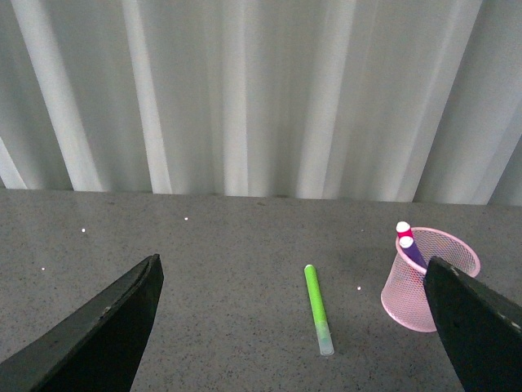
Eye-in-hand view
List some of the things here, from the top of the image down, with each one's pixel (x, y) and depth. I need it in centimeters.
1. red marker: [403, 229], 37.4 cm
2. purple marker: [407, 243], 37.0 cm
3. green marker: [326, 349], 36.7 cm

